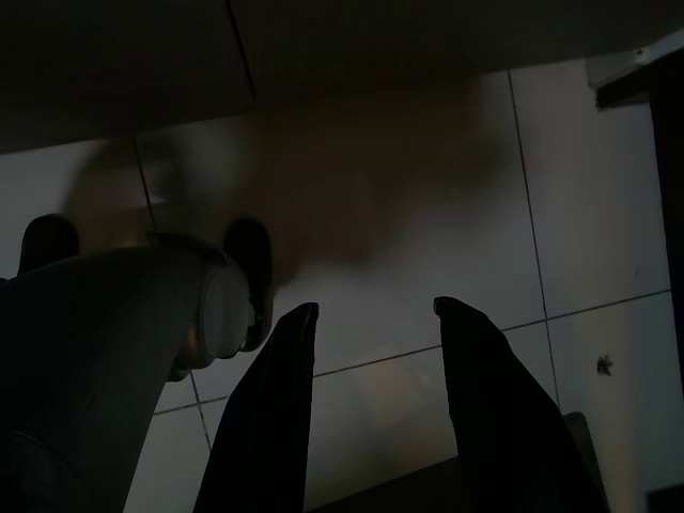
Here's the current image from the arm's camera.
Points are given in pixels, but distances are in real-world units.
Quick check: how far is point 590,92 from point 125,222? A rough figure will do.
Approximately 69 centimeters.
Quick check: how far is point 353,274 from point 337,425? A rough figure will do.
Approximately 23 centimeters.
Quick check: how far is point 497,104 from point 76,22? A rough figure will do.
Approximately 54 centimeters.
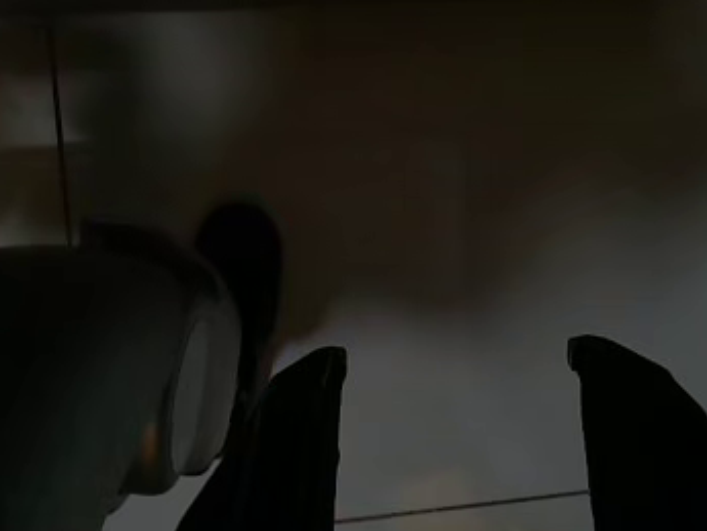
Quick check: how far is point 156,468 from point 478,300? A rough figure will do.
Approximately 40 centimeters.
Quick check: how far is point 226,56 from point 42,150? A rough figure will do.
Approximately 14 centimeters.
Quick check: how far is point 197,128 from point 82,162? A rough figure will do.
Approximately 8 centimeters.
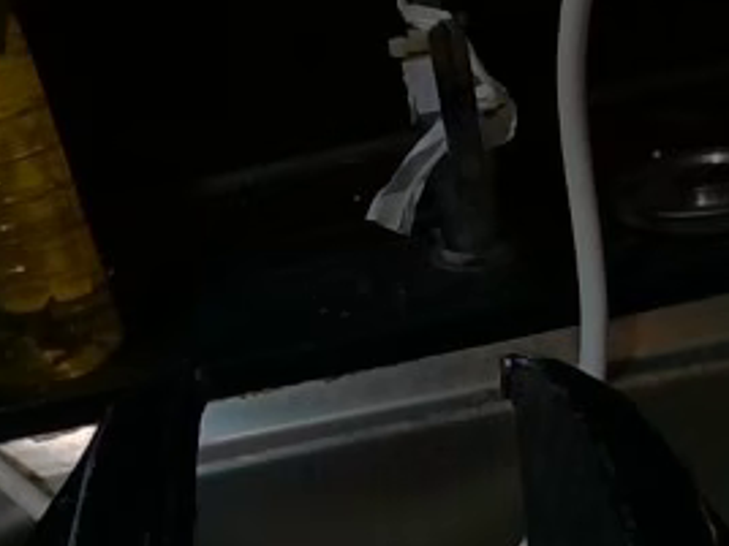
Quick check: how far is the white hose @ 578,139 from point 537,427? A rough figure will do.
Approximately 32 centimeters.
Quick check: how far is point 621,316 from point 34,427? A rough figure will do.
Approximately 25 centimeters.
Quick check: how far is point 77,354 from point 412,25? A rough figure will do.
Approximately 20 centimeters.
